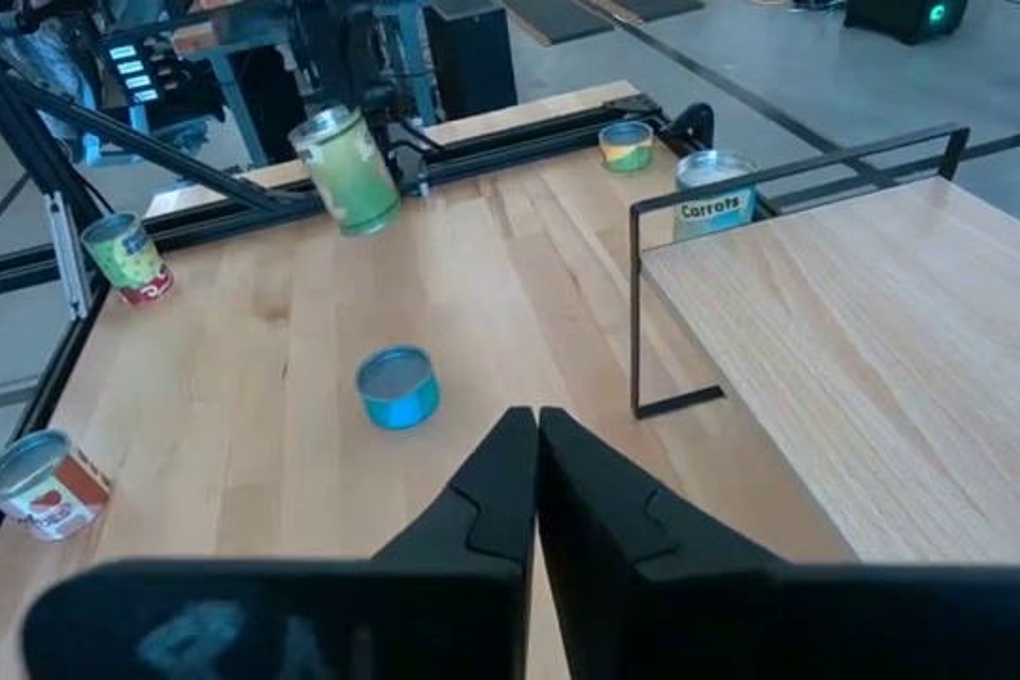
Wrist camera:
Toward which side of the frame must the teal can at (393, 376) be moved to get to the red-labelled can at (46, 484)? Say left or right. left
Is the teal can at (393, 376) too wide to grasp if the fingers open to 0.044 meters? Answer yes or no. yes
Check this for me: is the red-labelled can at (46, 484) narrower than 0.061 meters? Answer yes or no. no
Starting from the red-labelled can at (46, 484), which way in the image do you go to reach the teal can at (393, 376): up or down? up
